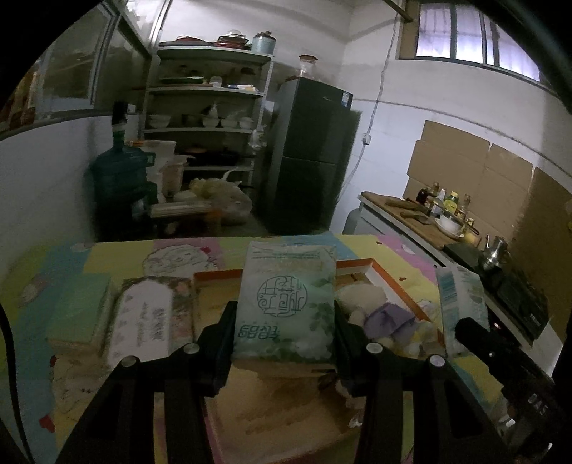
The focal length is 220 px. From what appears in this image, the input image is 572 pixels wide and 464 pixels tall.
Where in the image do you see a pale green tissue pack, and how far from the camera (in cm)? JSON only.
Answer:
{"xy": [286, 300], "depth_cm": 10.2}

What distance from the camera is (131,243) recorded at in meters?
0.327

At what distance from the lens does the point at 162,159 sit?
1.008 meters

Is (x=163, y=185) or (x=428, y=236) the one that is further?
(x=163, y=185)

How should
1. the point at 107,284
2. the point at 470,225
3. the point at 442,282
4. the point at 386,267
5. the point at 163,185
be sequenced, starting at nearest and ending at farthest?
the point at 442,282 → the point at 107,284 → the point at 386,267 → the point at 470,225 → the point at 163,185

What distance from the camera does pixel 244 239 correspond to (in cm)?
40.8

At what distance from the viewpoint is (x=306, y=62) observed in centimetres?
152.2

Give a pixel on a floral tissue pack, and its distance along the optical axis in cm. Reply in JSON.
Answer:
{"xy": [150, 318], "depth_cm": 15.8}

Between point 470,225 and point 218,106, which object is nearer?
point 470,225

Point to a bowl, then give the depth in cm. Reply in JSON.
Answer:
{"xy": [449, 226], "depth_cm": 87.8}

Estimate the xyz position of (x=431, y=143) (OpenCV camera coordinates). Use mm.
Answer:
(1036, -740, 1147)

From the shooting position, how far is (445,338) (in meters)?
0.121

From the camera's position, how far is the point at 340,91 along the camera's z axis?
1451mm

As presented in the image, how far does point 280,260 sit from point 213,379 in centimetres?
7.0

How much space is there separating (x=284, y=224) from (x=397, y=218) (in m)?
1.276

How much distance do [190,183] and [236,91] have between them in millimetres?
864

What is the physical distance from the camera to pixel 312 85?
138.6 centimetres

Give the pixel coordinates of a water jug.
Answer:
(122, 171)

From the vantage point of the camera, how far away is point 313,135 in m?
1.671

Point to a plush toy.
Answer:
[375, 307]

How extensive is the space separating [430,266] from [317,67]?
7.875 feet

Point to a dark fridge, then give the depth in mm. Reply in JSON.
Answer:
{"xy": [307, 154], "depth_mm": 1766}

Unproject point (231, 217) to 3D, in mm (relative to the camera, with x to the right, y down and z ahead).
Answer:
(-248, -144, 1004)
